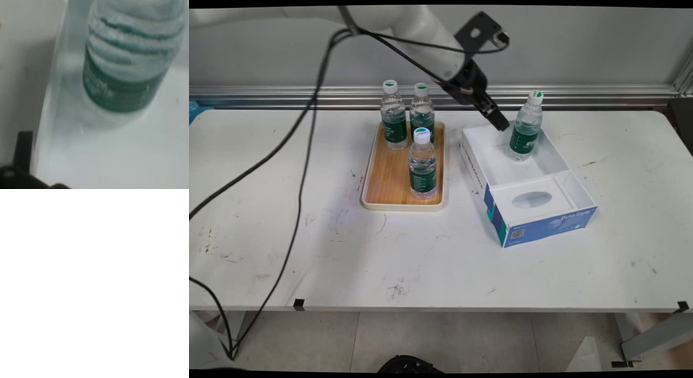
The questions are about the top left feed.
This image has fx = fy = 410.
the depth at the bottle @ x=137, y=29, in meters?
Its depth is about 0.255 m.
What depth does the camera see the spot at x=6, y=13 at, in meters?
The depth is 0.397 m.
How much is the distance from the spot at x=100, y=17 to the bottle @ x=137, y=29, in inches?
About 1.0 in apart.
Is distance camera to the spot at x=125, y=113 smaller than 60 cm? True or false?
True
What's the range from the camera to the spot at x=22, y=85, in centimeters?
Somewhere near 37.0 cm.
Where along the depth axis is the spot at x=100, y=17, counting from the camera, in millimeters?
That's 261 mm.
